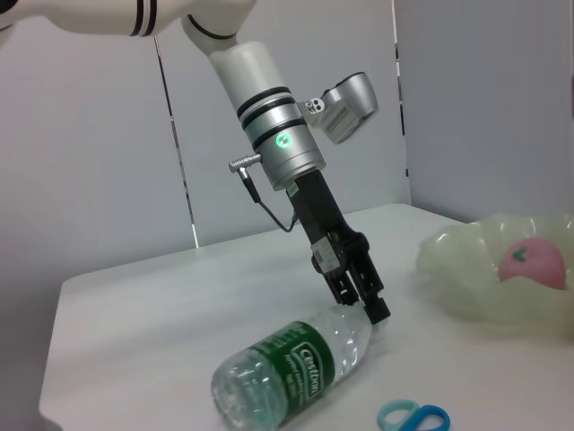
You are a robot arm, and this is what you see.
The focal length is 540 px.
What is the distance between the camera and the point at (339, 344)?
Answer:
About 17.5 in.
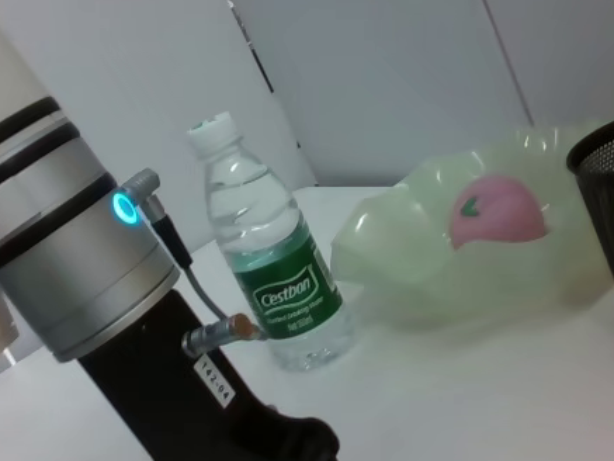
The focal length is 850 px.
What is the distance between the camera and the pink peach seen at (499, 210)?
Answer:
About 22.9 in.
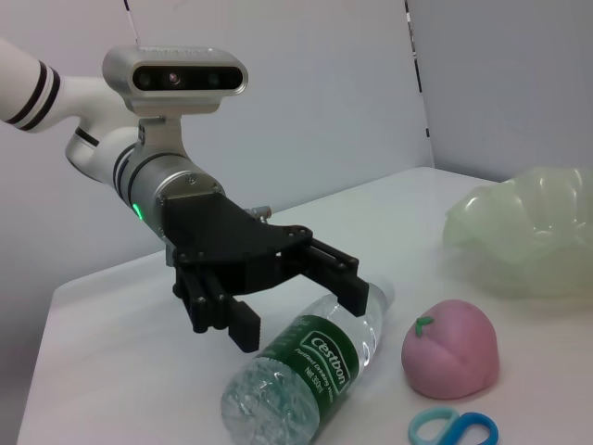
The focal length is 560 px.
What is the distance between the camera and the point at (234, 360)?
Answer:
About 18.9 in.
